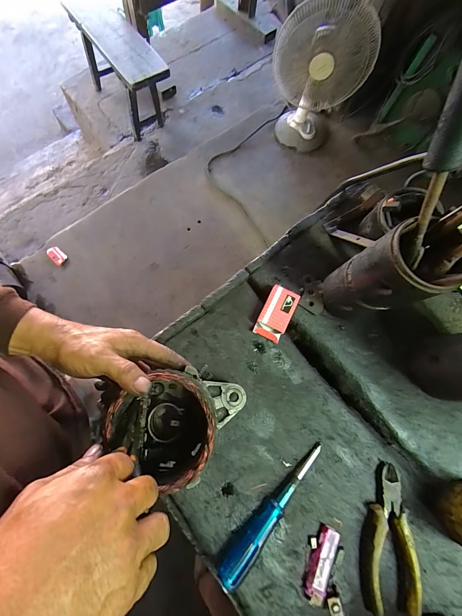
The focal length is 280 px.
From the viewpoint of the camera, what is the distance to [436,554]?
38.8cm

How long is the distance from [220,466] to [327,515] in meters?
0.15

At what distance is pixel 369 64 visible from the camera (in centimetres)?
116.3

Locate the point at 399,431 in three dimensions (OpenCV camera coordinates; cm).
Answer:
(23.2, 16.9, 41.6)

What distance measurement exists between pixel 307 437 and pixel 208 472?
145mm

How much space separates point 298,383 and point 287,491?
136mm

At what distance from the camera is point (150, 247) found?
133.7cm

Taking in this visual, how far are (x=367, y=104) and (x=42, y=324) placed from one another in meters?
1.89

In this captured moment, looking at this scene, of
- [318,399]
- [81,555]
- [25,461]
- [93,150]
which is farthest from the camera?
[93,150]

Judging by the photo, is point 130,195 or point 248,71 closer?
point 130,195

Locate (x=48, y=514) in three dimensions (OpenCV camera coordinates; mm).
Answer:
(-112, 125, 172)

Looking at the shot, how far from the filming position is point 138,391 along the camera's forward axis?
27.9 centimetres

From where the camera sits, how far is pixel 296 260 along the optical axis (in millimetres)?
462

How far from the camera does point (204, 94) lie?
194.6 cm

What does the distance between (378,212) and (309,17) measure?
1.23 meters

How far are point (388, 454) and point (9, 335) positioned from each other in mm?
493

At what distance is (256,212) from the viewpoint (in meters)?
1.49

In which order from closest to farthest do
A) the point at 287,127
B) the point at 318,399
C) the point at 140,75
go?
the point at 318,399 → the point at 140,75 → the point at 287,127

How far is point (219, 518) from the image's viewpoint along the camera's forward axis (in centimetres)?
38.0

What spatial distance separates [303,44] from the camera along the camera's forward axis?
116.0 centimetres

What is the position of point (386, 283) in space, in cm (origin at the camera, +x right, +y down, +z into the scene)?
(16.6, -2.8, 31.2)

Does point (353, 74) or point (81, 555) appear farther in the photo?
point (353, 74)

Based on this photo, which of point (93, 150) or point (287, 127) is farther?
point (93, 150)
